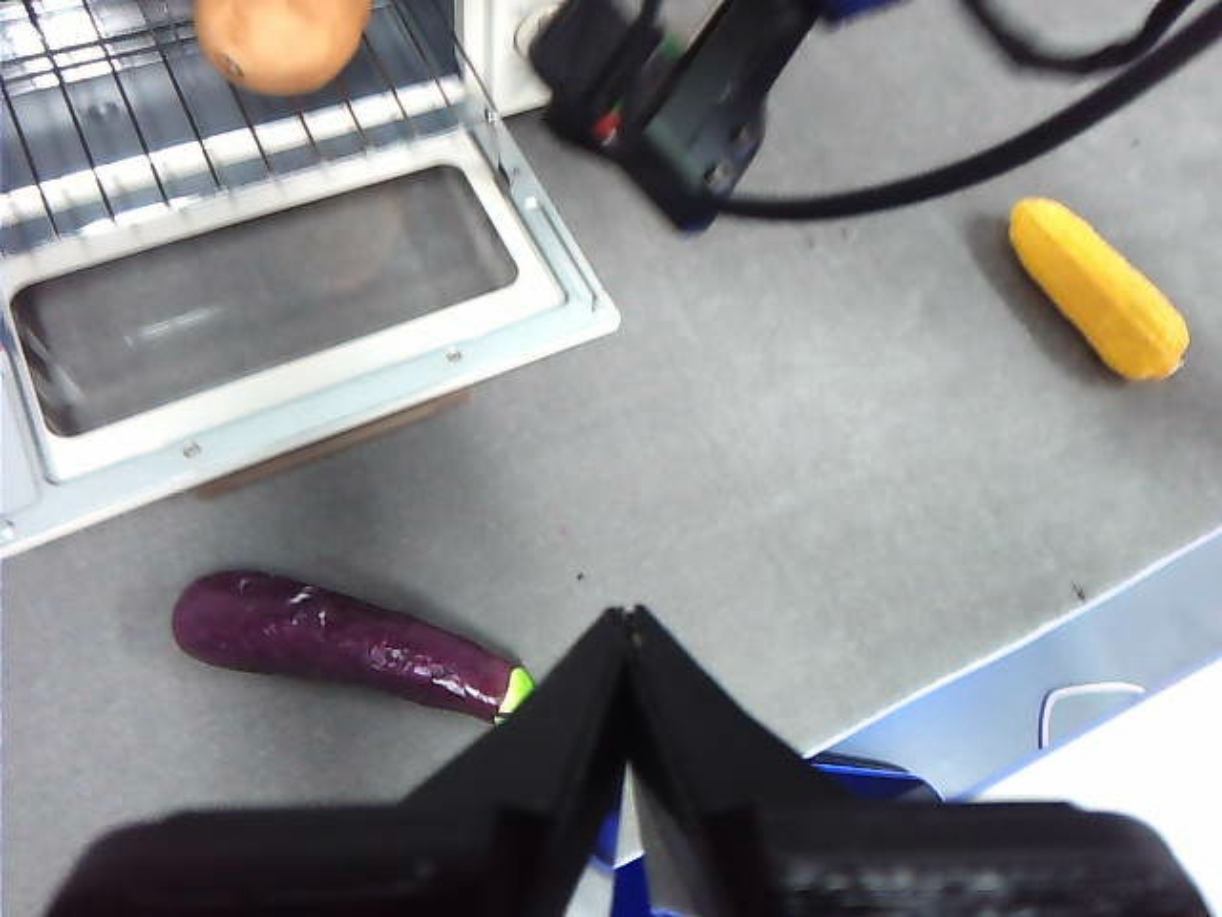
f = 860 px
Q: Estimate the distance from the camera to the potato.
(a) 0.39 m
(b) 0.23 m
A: a
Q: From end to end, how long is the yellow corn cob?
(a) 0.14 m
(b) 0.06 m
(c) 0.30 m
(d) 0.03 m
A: a
